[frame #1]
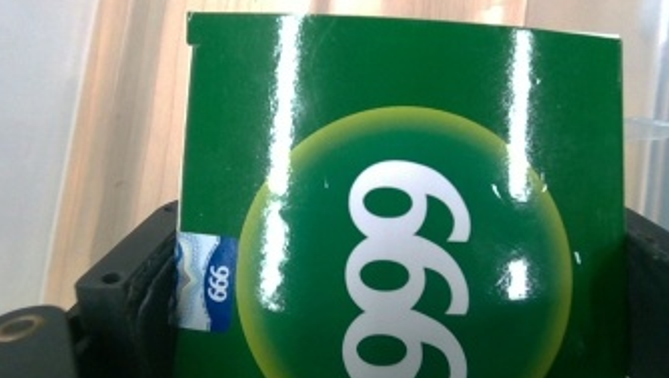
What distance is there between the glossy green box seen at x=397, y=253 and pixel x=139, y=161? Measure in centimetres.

16.2

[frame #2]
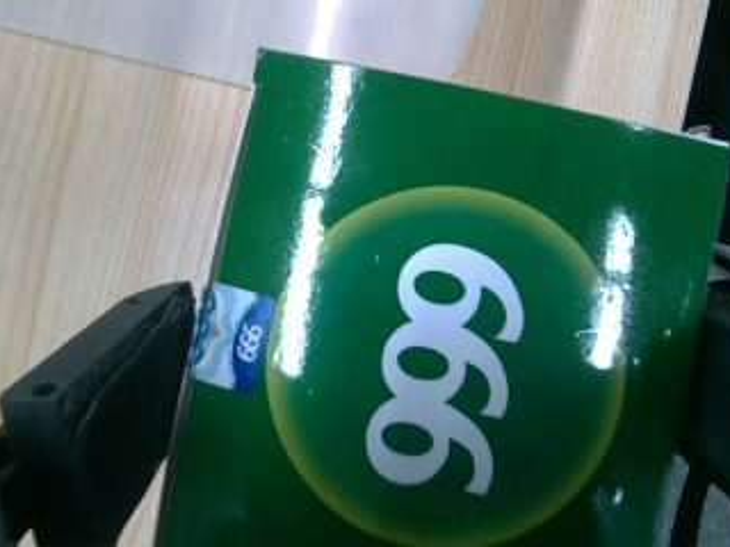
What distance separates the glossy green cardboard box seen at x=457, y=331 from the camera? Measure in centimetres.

7.6

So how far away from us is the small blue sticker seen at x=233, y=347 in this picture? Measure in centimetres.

7.5

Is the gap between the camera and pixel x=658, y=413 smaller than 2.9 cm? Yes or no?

No.

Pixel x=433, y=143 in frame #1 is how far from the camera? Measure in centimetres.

7.1

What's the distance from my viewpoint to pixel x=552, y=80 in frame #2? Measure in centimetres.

15.4

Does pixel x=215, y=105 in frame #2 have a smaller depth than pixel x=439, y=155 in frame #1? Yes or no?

No.

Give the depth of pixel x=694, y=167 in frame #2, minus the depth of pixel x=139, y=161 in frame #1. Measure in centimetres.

-12.4

